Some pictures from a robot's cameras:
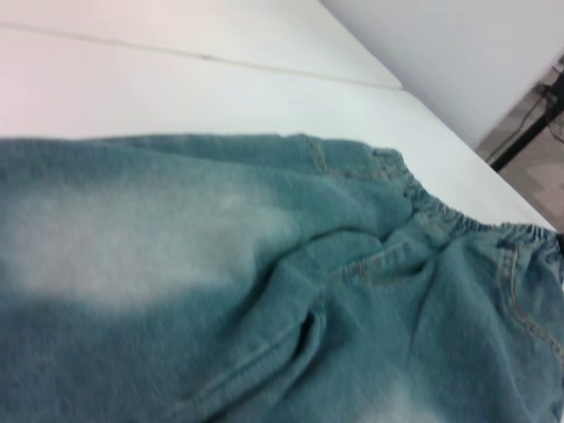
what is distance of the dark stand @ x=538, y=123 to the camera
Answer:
150.1 centimeters
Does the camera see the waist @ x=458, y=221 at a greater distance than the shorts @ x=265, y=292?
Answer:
yes
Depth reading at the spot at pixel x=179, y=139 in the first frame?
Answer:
39.0 centimeters
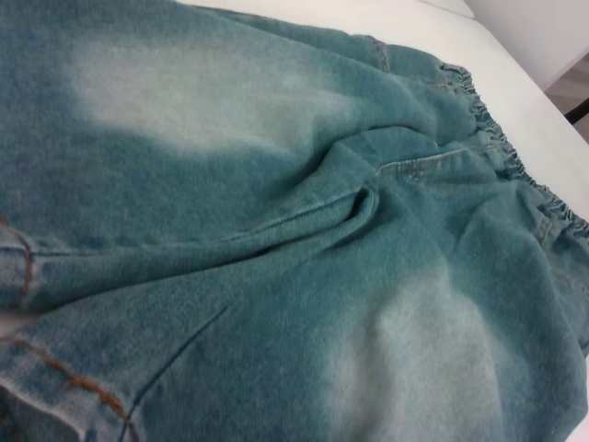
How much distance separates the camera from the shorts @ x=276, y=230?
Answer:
25.6 centimeters
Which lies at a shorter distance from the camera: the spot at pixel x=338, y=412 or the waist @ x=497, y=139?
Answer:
the spot at pixel x=338, y=412
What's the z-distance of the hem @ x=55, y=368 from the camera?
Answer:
15.8 centimeters
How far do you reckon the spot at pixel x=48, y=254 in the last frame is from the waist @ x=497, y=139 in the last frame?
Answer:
43.2 centimeters
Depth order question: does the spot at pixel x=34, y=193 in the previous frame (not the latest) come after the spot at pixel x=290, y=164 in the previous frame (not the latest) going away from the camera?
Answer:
no
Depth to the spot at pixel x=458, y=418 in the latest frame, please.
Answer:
27.5 centimeters
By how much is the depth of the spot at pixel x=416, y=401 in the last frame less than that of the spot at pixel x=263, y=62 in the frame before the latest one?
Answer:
36.4 centimeters
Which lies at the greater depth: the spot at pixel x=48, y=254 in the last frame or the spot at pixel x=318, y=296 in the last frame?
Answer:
the spot at pixel x=318, y=296 in the last frame
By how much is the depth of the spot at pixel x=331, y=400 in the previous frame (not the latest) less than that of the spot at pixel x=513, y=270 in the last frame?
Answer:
9.8 centimeters
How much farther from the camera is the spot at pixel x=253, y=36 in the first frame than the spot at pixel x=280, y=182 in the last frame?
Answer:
36.6 centimeters
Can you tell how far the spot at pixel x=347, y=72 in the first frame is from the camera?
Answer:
79.1 centimeters
